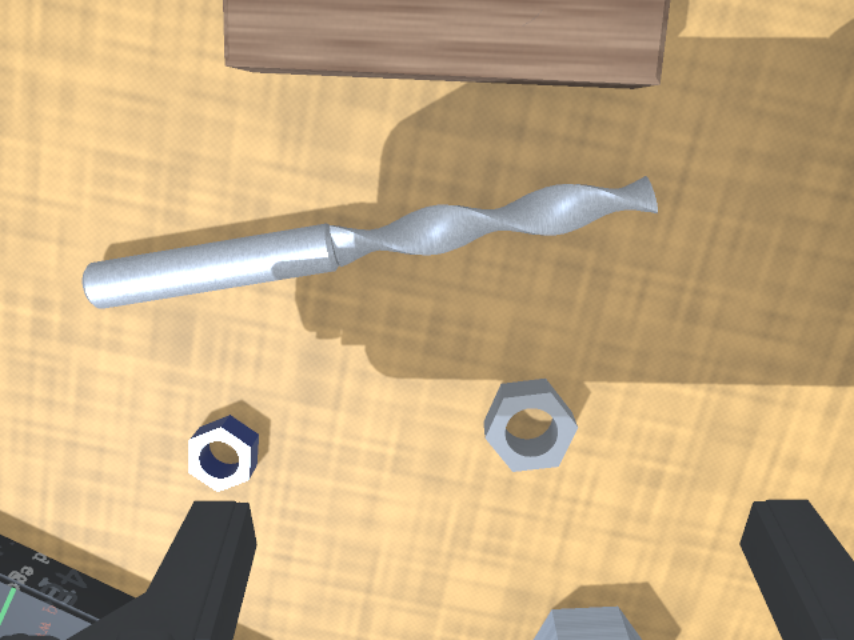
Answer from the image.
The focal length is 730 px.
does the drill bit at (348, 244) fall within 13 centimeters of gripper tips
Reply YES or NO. YES
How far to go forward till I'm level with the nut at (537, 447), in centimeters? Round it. 3
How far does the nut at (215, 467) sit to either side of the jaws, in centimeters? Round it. left: 6
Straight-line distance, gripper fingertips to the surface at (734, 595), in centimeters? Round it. 8
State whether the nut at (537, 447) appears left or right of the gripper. right
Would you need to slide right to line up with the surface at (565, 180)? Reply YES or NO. YES
